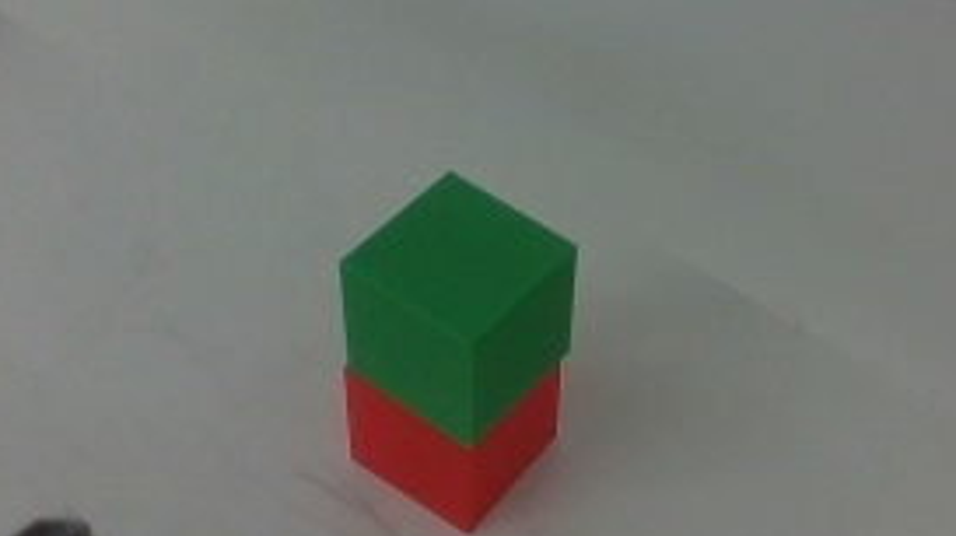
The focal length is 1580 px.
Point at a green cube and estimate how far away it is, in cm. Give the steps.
Location: (463, 271)
Edge pixels: (378, 383), (537, 224)
Span in the image = √((537 - 378)² + (383 - 224)²) = 225 px
Actual span ≈ 6.9 cm
Depth = focal length · actual span / span in the image = 1580 · 6.9 / 225 = 48.5 cm
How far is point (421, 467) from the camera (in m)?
0.504
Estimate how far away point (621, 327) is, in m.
0.577
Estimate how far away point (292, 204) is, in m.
0.610
